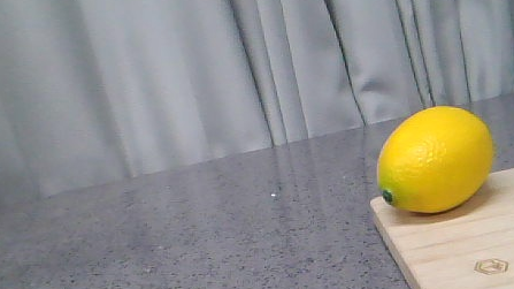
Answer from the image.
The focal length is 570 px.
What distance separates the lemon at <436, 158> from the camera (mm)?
354 millimeters
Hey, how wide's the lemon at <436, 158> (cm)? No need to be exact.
7 centimeters
